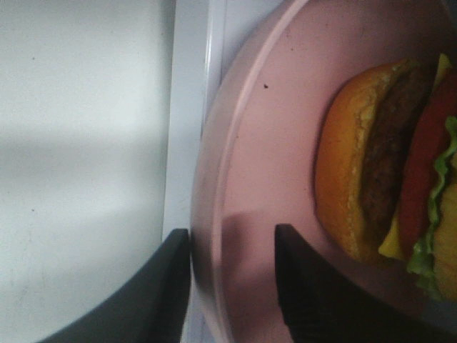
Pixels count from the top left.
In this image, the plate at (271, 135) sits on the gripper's right.
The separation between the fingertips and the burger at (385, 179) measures 0.084m.
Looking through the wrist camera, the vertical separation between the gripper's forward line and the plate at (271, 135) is 0.023m up.
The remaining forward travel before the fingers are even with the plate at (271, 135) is 0.056m.
